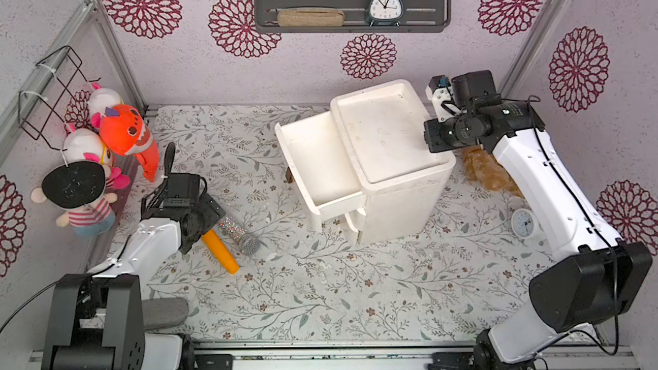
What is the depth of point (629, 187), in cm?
79.3
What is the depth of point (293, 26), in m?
0.923
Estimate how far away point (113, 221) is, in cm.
86.5
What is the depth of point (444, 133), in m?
0.713
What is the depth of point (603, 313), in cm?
46.9
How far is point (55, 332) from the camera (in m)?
0.429
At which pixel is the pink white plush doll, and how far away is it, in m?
(87, 145), 0.874 m
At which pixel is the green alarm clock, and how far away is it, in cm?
(385, 4), 91.5 cm
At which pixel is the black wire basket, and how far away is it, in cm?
(44, 112), 77.3 cm
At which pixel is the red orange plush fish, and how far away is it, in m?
(124, 131), 0.911 m
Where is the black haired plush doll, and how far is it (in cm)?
(77, 186), 77.7 cm
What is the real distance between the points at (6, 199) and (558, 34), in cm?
134.2
